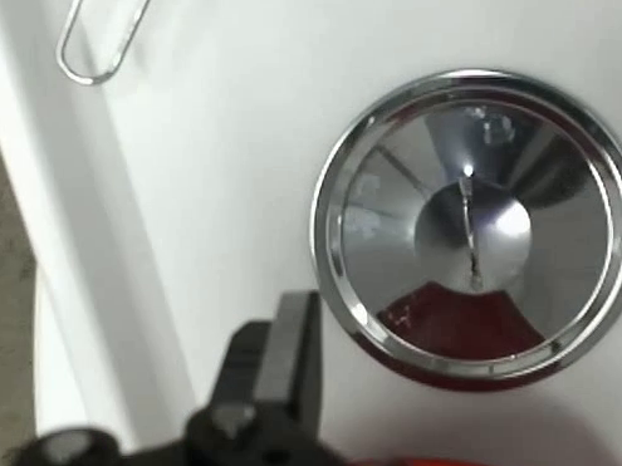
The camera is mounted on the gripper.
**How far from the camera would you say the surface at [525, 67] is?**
268 millimeters.

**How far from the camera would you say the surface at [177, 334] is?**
311 millimeters.

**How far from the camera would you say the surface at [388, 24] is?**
274 millimeters.

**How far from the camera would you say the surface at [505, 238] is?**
274 millimeters.

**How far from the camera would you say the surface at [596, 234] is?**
269 millimeters.

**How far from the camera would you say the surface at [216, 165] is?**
295 millimeters.

